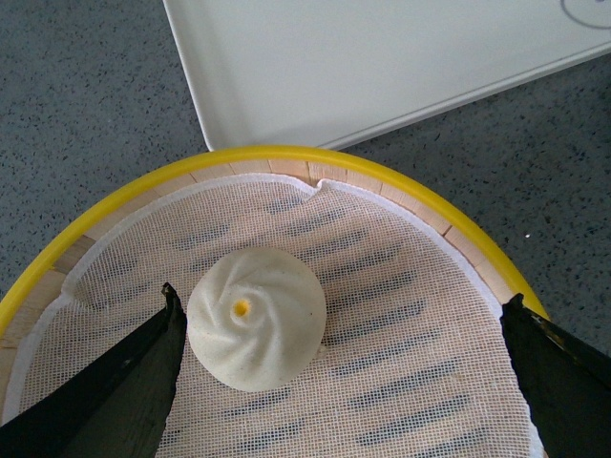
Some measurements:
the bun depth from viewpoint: 6 inches
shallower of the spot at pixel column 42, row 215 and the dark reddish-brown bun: Dark reddish-brown bun not visible
